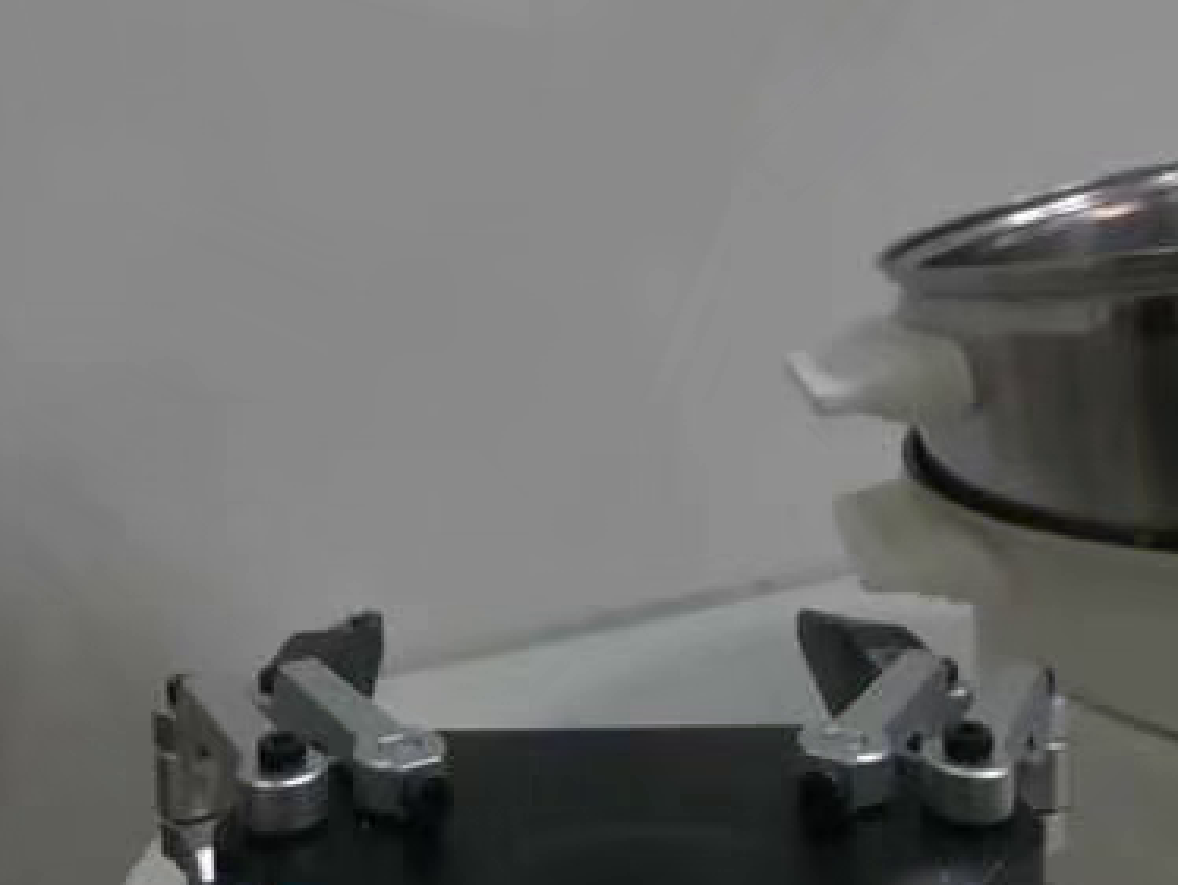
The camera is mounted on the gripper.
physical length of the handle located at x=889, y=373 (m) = 0.055
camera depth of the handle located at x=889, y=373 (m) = 0.307
